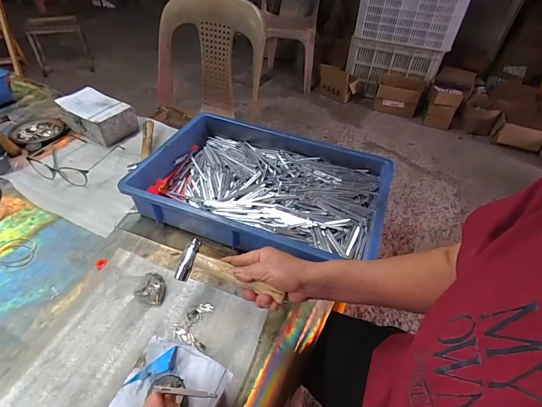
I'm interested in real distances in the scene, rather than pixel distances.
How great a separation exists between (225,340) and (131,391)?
12.7cm

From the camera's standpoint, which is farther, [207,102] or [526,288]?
[207,102]

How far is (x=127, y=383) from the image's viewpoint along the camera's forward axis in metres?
0.344

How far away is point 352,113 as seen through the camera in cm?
175.2

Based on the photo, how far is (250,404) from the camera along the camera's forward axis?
0.379 metres

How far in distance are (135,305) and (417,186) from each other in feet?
4.222

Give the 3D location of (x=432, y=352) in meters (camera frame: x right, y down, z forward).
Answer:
(0.134, 0.124, 0.262)

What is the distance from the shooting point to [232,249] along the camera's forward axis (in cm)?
53.7

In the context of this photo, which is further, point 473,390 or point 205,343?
point 205,343

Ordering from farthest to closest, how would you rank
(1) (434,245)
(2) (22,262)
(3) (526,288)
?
1. (1) (434,245)
2. (2) (22,262)
3. (3) (526,288)

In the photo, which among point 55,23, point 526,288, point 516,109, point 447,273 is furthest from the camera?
point 55,23

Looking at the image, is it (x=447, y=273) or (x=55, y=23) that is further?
(x=55, y=23)

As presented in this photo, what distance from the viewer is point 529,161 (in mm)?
1405

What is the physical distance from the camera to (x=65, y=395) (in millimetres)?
359

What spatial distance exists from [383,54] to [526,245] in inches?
66.73

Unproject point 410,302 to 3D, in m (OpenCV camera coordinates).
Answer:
(0.167, 0.119, 0.379)

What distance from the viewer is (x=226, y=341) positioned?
1.413ft

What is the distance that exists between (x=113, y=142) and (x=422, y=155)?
4.487ft

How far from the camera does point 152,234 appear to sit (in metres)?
0.566

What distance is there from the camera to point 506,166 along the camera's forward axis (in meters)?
1.400

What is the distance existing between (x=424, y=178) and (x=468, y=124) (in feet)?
1.401

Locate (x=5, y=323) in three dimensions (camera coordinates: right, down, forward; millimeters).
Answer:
(-356, 161, 425)

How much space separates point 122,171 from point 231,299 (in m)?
0.374
